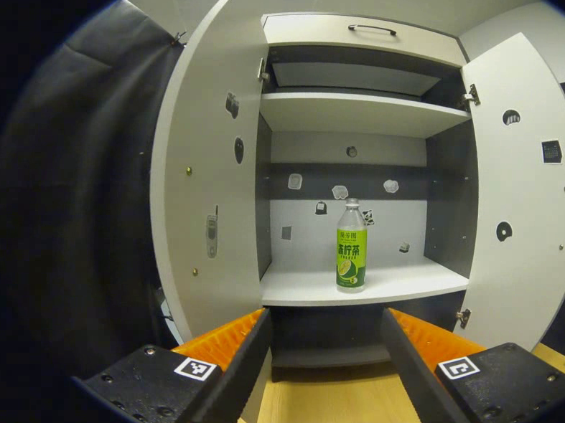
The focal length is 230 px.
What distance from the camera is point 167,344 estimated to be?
0.66 m

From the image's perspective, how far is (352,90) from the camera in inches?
24.00

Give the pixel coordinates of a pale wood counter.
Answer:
(329, 410)

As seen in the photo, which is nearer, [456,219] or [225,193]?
[225,193]

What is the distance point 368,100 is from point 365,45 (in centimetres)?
16.8

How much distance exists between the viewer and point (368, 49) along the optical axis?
1.209 feet

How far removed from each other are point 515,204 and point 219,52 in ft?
1.63

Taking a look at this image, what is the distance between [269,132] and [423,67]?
46.6cm

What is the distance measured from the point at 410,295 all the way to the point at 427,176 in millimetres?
437

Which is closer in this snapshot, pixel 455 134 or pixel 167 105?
pixel 167 105

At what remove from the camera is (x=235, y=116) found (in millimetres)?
276

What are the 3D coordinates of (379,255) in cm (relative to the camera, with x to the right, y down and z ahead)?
(28.8, 15.3, 63.3)

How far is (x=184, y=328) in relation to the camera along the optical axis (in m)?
0.15

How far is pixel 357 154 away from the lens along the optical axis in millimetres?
622

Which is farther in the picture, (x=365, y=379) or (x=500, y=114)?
(x=365, y=379)

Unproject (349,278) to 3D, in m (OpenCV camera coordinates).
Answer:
(0.129, 0.154, 0.426)

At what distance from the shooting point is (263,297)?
1.380 feet

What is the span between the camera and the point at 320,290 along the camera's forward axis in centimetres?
45.3
